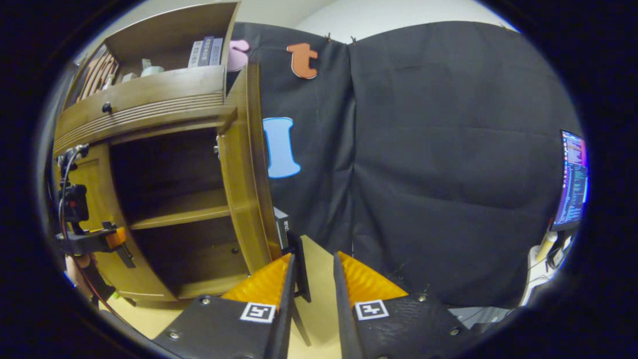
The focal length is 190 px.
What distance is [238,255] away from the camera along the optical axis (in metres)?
0.599

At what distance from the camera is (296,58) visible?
0.800 metres

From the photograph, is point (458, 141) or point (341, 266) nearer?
point (341, 266)

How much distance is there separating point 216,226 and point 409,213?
867 mm

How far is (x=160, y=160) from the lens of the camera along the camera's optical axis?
1.623 ft

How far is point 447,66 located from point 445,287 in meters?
1.160

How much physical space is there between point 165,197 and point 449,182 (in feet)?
3.626

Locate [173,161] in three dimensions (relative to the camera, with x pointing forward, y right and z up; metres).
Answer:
(0.528, -0.535, 0.076)

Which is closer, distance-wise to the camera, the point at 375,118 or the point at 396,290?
the point at 396,290

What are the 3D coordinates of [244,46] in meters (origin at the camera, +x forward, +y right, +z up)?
(0.648, -0.366, 0.765)

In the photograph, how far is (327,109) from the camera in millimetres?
908

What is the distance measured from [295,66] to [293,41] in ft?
0.760

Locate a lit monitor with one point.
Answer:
(571, 180)

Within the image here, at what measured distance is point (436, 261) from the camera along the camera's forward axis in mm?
662

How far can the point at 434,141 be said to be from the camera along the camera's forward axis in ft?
2.163

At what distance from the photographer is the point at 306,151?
0.889 metres

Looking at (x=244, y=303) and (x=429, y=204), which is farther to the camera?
(x=429, y=204)

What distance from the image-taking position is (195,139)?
22.18 inches
